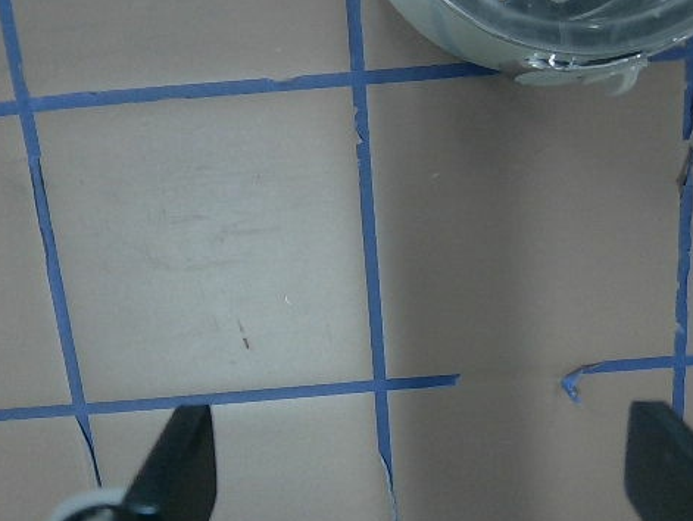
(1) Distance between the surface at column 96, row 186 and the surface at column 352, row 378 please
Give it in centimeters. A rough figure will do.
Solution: About 24 centimeters.
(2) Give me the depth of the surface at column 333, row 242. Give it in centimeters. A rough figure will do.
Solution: 52 centimeters, roughly.
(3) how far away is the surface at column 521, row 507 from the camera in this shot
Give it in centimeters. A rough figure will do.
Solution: 57 centimeters.
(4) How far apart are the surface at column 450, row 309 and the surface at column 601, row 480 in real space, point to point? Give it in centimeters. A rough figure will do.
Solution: The distance is about 20 centimeters.
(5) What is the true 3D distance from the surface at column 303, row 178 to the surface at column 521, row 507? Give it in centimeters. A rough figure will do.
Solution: Close to 33 centimeters.
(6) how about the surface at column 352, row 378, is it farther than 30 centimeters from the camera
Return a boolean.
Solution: True
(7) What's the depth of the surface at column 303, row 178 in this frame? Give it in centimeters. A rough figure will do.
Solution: The camera is 51 centimeters from the surface at column 303, row 178.
